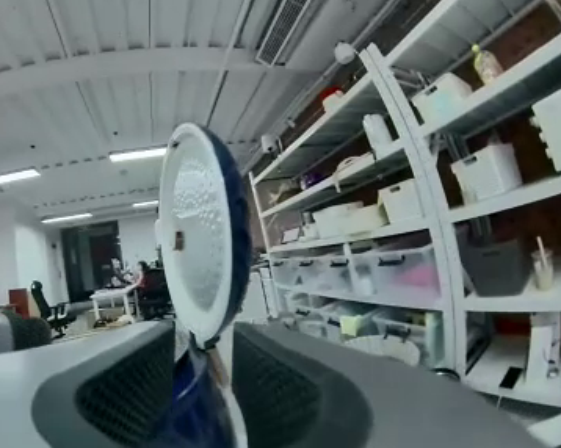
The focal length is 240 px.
(1) Estimate the camera's range to pixel [332, 317]. Give it in m. No need to be exact. Digits only.
Solution: 1.8
(2) Quick one: pixel [213, 223] or pixel [412, 182], which is farther out from the camera?
Solution: pixel [412, 182]
(3) Depth reading at pixel [342, 28] in m? No need to be exact. Digits only.
Solution: 1.6
(4) Pixel [58, 205] to pixel [332, 317], how far in m? No need to be exact. Digits only.
Solution: 5.5
(5) depth of pixel [21, 107]
Give it in m. No need to be exact. Digits only.
Solution: 1.2
(6) Camera-to-pixel [58, 205] range in m? No need to be exact. Digits only.
Solution: 3.6
(7) please estimate depth for pixel [77, 207]
Give it in m. No need to be exact. Digits only.
Solution: 3.8
